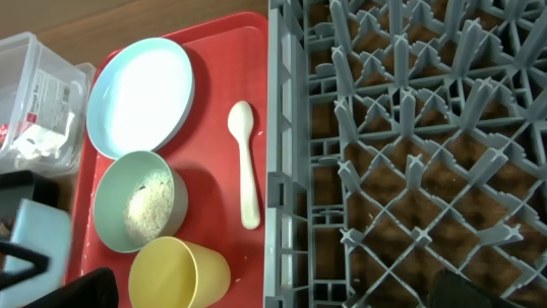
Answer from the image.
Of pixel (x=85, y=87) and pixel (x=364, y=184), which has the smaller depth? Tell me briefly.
Should be pixel (x=364, y=184).

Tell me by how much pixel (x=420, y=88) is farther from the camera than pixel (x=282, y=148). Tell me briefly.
Roughly 47 mm farther from the camera.

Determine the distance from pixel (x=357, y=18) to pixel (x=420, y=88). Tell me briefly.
108 mm or so.

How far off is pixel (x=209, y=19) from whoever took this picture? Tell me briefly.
About 481 mm from the camera.

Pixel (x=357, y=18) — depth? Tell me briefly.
Estimated at 370 mm.

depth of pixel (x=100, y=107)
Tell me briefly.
Pixel (x=100, y=107) sits about 497 mm away.

